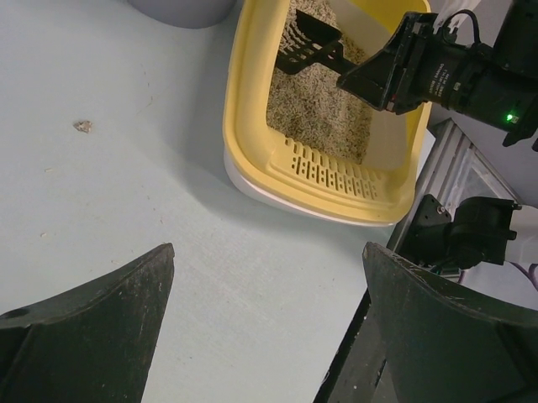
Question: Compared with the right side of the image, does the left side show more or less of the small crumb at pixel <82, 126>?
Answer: More.

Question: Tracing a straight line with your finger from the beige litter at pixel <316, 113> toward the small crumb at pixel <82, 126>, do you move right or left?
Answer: Left.

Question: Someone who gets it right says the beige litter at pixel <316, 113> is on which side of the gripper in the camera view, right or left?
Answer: Right.

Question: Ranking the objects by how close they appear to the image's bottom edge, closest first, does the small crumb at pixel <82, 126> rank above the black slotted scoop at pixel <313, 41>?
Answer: Yes.

